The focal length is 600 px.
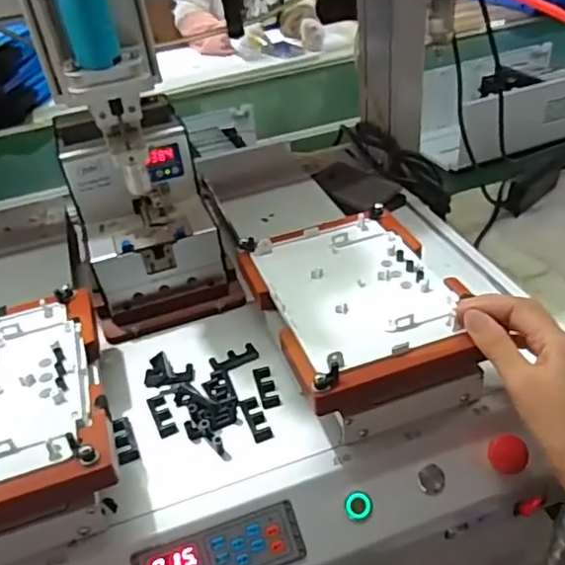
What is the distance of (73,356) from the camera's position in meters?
0.48

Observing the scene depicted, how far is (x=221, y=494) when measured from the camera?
431 mm

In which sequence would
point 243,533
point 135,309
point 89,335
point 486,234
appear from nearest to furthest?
point 243,533 → point 89,335 → point 135,309 → point 486,234

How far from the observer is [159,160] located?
0.61 m

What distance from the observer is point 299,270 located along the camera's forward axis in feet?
1.76

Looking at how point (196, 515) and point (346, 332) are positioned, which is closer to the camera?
point (196, 515)

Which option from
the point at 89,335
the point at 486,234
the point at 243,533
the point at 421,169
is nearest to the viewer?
the point at 243,533

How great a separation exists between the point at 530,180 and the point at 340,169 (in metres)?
0.35

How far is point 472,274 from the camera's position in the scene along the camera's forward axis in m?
0.61

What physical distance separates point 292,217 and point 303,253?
13.9cm

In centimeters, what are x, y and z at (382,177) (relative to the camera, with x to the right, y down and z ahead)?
(12.9, -13.1, 77.4)

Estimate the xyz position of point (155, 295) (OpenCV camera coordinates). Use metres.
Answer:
(-0.125, 0.016, 0.598)

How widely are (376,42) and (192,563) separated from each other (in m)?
0.62

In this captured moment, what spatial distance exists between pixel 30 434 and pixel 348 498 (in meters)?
0.23

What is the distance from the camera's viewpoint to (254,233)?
0.67m

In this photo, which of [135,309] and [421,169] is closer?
[135,309]

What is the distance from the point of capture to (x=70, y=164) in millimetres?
586

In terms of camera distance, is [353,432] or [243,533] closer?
[243,533]

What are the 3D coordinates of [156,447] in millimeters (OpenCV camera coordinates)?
(-100, 134, 472)

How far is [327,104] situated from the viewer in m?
2.14

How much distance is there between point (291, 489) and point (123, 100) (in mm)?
340

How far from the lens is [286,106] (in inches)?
84.49

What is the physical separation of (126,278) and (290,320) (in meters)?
0.19
